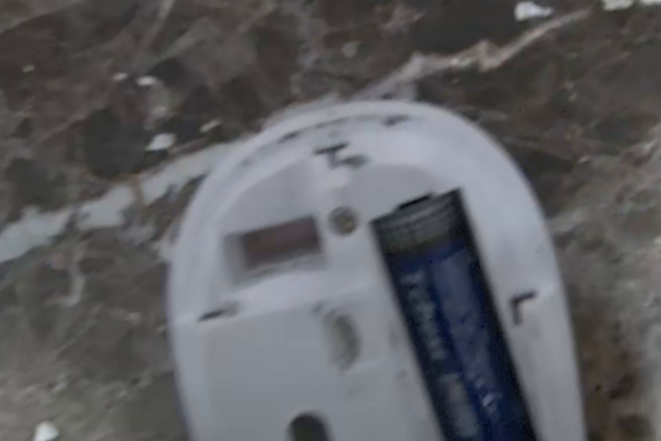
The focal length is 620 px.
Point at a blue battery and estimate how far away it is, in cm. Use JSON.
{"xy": [421, 234], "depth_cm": 9.1}
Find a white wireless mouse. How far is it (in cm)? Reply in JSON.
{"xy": [366, 287], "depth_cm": 9.0}
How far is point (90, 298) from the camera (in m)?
0.125
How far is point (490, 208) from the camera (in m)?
0.091
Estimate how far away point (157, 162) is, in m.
0.123
